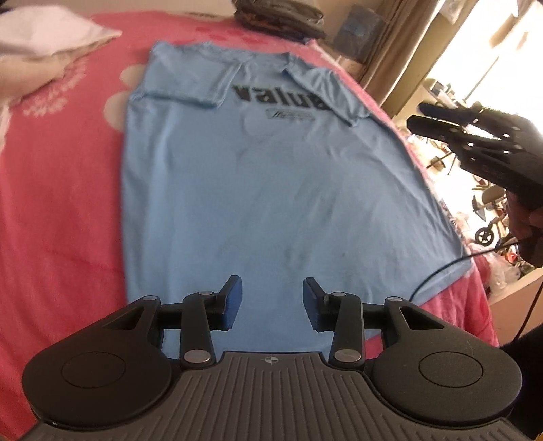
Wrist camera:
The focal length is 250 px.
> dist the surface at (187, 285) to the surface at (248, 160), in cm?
16.0
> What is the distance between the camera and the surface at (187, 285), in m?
0.189
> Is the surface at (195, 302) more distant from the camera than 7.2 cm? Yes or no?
yes
